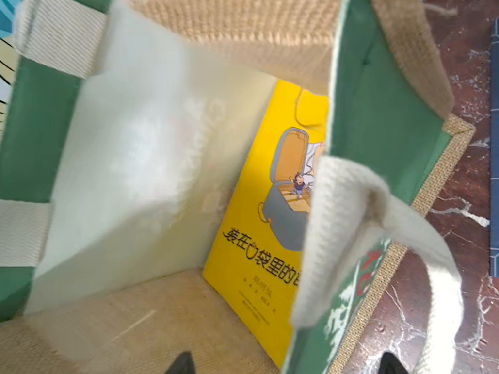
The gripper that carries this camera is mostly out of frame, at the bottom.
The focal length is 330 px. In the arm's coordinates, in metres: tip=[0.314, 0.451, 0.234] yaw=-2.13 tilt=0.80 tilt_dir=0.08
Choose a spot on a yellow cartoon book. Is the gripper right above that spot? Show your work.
Yellow cartoon book: pixel (253, 262)
Where the gripper would land: (284, 368)
Gap right in the image: about -0.140 m
Gap up in the image: about 0.011 m
Image right, in the arm's axes = (cos(yaw), sin(yaw)) = (cos(-2.13), sin(-2.13)) = (-0.531, -0.848)
Image up, in the arm's axes = (-sin(yaw), cos(yaw)) = (0.848, -0.531)
Move = gap right * image right + gap up * image up = -0.140 * (-0.531, -0.848) + 0.011 * (0.848, -0.531) = (0.084, 0.113) m
Goal = tip + move = (0.314, 0.451) + (0.084, 0.113) = (0.398, 0.564) m
Length of the move = sqrt(0.084^2 + 0.113^2) = 0.141 m
Lined up (within 0.02 m)? 0.141 >= 0.02, so no
